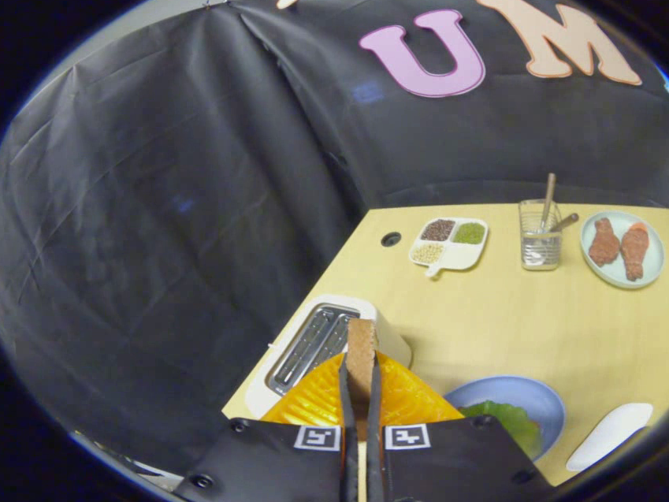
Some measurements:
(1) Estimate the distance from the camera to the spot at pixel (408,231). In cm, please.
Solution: 62.8 centimetres
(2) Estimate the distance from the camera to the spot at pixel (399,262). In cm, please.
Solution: 54.8 centimetres
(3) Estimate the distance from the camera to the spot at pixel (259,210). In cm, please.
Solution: 74.0 centimetres
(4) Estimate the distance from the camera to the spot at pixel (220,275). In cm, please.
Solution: 68.3 centimetres
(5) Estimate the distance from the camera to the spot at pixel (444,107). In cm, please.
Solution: 50.0 centimetres
